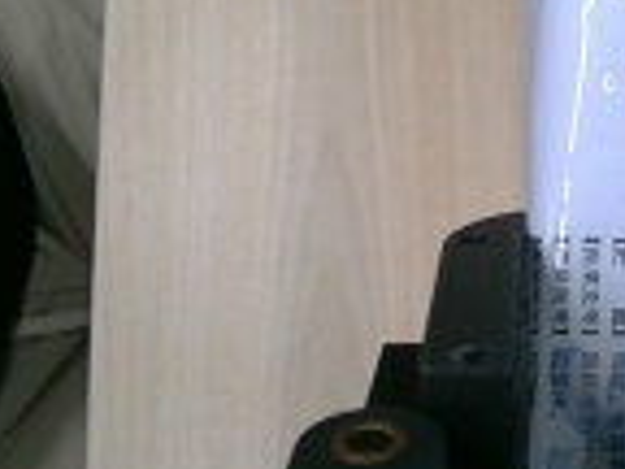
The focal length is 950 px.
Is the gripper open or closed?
Can't tell from this view
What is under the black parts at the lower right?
A pale wooden surface
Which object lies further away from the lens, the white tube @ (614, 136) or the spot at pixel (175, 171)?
The spot at pixel (175, 171).
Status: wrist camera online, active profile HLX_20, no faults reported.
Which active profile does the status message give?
The active profile is HLX_20.
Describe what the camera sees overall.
A pale wooden surface with visible grain fills most of the view. Black mechanical parts are at the lower right, next to a shiny whitish object with dark printed text along the right edge. Greyish, fabric-like material and something dark are visible on the left.
